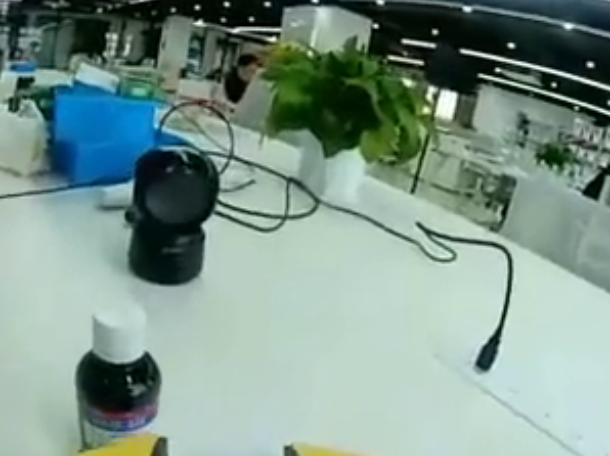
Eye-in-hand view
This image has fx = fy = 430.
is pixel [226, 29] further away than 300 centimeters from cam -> yes
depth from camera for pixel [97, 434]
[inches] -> 7.7
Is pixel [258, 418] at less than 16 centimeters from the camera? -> no
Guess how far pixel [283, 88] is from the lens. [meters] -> 0.784
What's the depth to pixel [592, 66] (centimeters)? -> 441.9
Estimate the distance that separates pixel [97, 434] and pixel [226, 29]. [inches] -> 221.7
